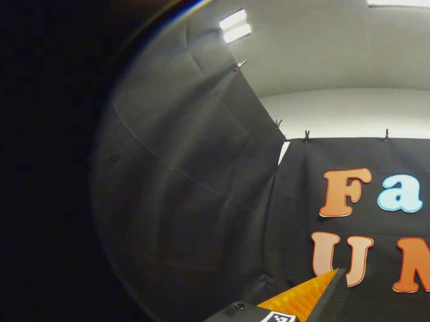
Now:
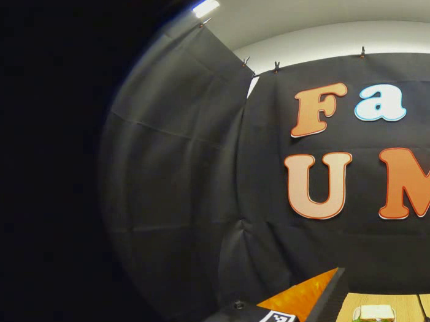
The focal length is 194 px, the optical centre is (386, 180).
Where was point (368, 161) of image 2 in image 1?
[387, 246]
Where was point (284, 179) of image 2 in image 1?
[310, 250]
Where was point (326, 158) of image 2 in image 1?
[350, 239]
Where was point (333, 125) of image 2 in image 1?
[358, 210]
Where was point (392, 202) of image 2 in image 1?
[404, 280]
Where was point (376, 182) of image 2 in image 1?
[393, 264]
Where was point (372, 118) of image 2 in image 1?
[393, 208]
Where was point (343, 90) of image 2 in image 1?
[368, 177]
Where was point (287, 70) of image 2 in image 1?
[317, 142]
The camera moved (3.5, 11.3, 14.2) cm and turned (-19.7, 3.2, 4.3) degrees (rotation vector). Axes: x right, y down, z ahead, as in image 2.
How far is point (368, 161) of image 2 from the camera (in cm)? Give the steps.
In image 1: (387, 246)
Lens distortion: too large to triangulate
Estimated depth ≈ 69.3 cm
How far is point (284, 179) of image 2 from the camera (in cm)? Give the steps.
In image 1: (310, 250)
Lens distortion: too large to triangulate
Estimated depth ≈ 71.2 cm
